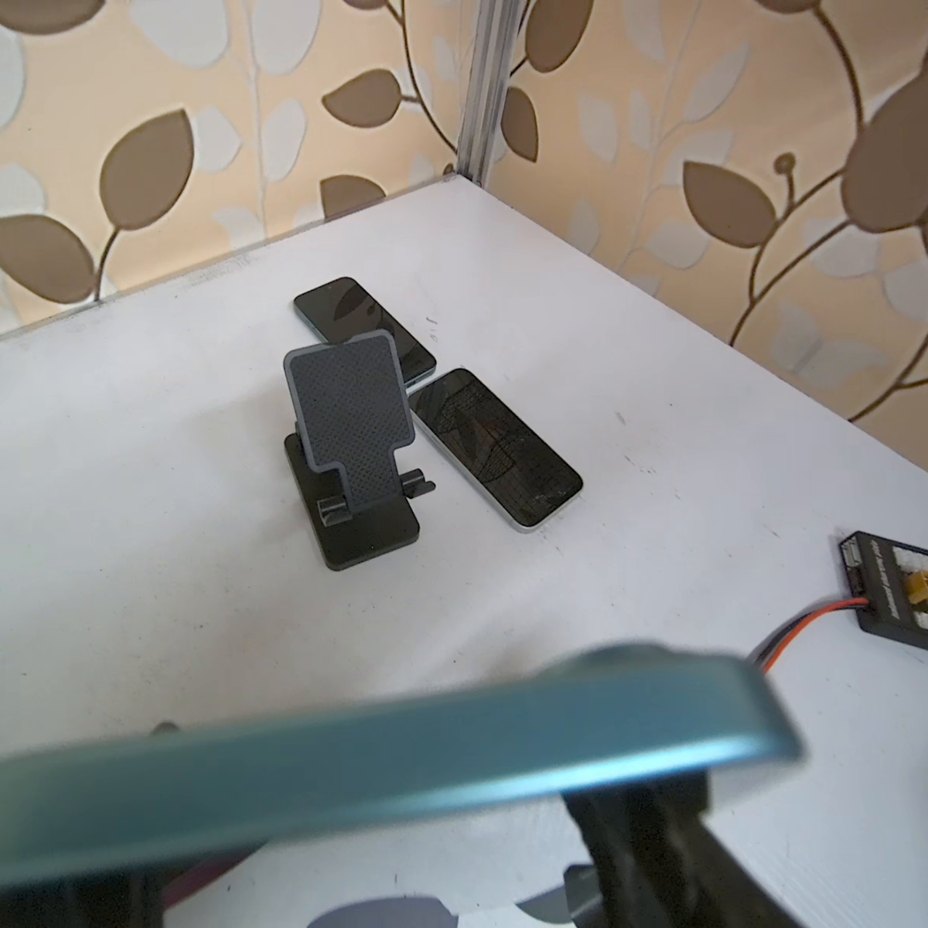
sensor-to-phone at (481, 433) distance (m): 0.416
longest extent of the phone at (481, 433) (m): 0.142
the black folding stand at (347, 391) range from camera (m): 0.304
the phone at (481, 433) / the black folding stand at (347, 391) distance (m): 0.150
